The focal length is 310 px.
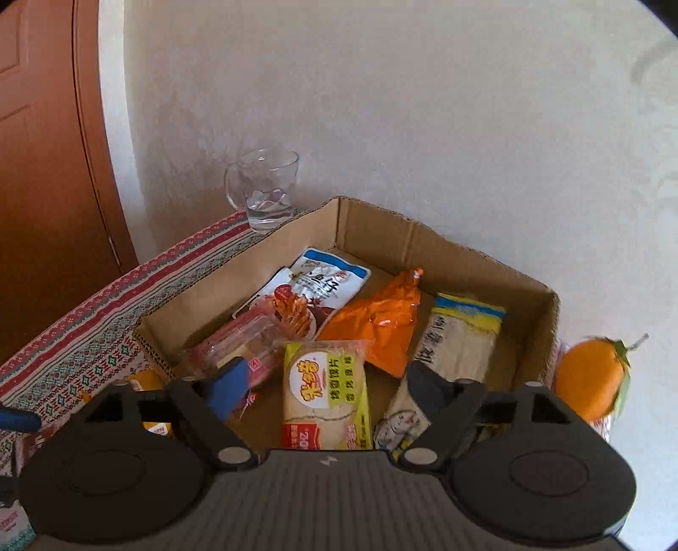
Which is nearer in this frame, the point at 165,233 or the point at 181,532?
the point at 181,532

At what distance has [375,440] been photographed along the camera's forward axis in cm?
18.9

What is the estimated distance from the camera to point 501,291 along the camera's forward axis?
26.8 centimetres

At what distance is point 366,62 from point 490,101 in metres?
0.14

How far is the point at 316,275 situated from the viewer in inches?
11.58

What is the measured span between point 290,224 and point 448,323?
168mm

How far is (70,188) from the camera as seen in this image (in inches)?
23.00

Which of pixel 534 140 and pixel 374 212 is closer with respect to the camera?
pixel 534 140

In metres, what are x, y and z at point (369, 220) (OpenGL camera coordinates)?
(0.044, 0.073, -0.325)

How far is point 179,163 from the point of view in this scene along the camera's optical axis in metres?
0.59

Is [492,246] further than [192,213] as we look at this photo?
No

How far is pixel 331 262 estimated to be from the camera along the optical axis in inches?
12.12

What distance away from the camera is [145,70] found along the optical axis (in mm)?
492

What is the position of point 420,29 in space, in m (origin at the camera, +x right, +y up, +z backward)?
(0.089, 0.250, -0.215)

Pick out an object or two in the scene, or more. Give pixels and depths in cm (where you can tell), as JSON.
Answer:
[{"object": "noodle pack", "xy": [462, 335], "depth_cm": 24.9}, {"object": "orange bag", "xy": [376, 318], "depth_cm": 25.5}, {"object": "clear red pack", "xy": [236, 339]}, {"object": "blue-white pouch", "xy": [322, 283], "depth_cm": 28.6}, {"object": "yellow pack", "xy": [327, 393], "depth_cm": 19.8}, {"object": "box", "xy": [444, 250], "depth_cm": 28.8}]

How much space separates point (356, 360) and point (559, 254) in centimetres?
23.3

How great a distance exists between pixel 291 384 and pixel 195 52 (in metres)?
0.55

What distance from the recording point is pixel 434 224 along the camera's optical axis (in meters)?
0.33
